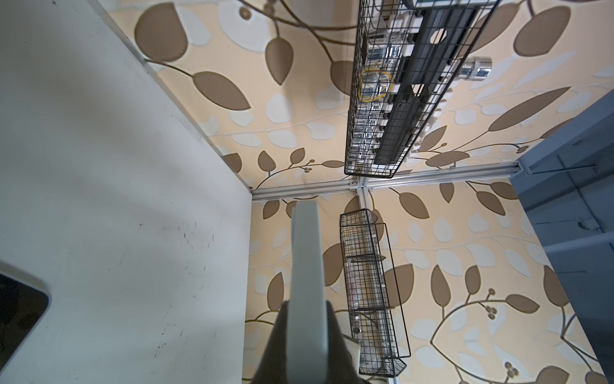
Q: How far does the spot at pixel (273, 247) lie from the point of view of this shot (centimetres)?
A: Roughly 77.0 centimetres
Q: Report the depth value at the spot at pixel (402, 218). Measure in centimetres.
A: Roughly 75.0 centimetres
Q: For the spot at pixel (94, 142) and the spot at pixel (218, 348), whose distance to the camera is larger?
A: The spot at pixel (218, 348)
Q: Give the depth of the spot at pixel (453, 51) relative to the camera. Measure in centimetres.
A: Roughly 21.5 centimetres
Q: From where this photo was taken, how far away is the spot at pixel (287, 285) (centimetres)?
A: Roughly 71.8 centimetres
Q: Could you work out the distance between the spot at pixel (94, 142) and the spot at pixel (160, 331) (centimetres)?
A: Roughly 26.4 centimetres
